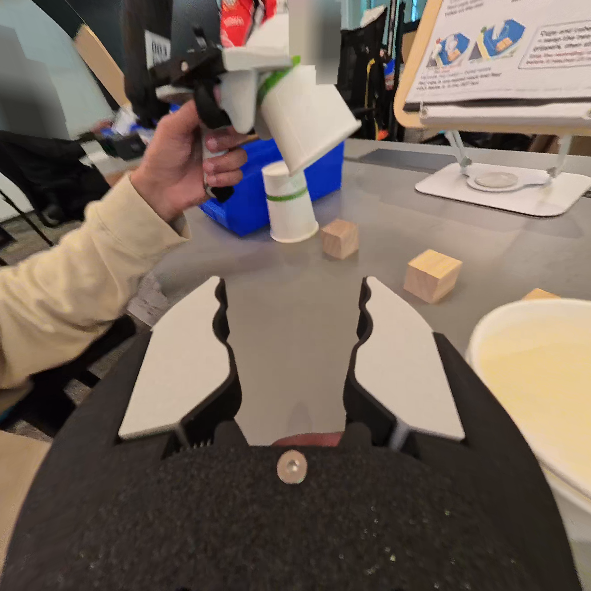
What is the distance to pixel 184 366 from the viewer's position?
0.07 metres

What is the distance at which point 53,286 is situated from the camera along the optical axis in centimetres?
29.3

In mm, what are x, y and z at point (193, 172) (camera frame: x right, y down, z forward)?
(-122, -146, 295)

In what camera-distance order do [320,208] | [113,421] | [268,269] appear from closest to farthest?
[113,421] → [268,269] → [320,208]

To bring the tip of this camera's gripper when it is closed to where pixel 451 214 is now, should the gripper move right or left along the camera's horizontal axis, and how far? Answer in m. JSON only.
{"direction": "right", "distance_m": 0.256}

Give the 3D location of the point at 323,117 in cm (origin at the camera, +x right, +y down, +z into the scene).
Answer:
(2.7, -16.8, 23.5)

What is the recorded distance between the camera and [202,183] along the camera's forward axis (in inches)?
11.88

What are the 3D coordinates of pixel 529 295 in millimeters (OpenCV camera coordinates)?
(207, 0, 219)

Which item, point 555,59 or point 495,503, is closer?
point 495,503

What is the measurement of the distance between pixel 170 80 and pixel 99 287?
238 mm

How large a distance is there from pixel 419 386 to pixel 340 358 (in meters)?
0.19

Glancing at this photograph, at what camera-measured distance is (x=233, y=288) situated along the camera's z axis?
0.37 m

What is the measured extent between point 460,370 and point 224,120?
278mm

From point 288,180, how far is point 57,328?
1.191ft

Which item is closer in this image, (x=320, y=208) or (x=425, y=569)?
(x=425, y=569)

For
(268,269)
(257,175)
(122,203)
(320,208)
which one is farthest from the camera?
(320,208)

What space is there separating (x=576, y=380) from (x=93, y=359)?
497 mm

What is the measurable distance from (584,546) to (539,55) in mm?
469

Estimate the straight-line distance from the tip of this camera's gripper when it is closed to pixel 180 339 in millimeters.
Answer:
75

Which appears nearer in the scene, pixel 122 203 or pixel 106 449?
pixel 106 449

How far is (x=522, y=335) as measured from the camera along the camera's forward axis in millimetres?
113

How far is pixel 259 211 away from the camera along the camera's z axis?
46.5 centimetres

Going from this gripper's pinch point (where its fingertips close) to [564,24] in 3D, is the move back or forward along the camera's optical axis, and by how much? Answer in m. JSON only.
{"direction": "forward", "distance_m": 0.135}

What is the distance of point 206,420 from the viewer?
66 mm

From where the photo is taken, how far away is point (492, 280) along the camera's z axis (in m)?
0.29

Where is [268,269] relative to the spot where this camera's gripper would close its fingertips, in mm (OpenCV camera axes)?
(-42, -30, 242)

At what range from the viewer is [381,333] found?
88 mm
